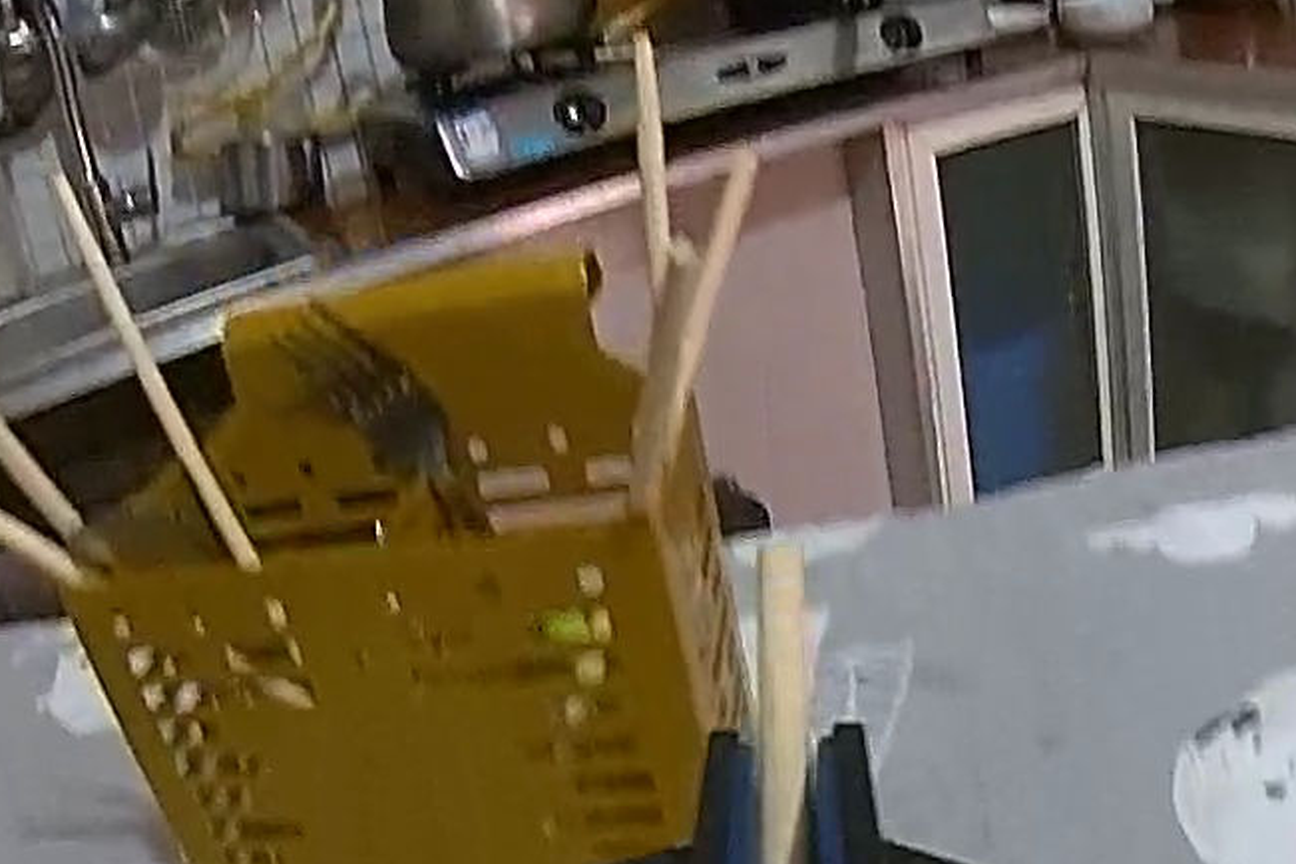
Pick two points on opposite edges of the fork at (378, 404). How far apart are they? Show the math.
True span ≈ 6.8 cm
Opposite edges: (289, 325), (477, 491)
Span in pixels = √((477 - 289)² + (491 - 325)²) = 251 px
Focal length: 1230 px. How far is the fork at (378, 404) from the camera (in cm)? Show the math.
Distance = focal length × true span / span in pixels = 1230 × 6.8 / 251 = 33.3 cm
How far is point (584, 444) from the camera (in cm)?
31.6
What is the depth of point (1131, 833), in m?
0.306
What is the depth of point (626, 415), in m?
0.312
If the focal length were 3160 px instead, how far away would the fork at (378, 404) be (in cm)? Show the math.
Distance = focal length × true span / span in pixels = 3160 × 6.8 / 251 = 85.6 cm
